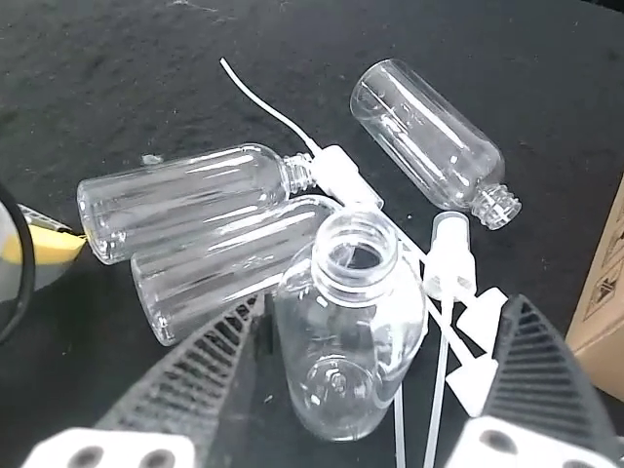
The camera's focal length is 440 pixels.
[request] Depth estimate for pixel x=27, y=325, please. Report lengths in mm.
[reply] Roughly 199 millimeters.
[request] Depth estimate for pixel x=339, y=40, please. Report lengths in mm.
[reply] Roughly 304 millimeters.
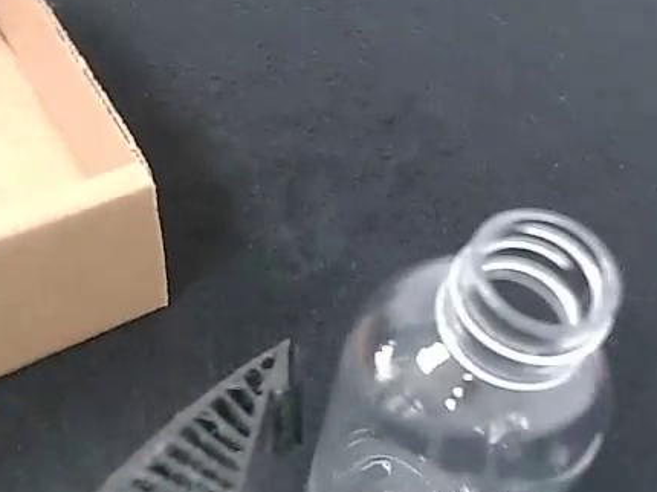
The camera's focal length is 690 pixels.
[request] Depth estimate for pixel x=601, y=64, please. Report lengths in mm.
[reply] Roughly 276 millimeters.
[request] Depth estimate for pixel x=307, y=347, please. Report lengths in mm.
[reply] Roughly 190 millimeters.
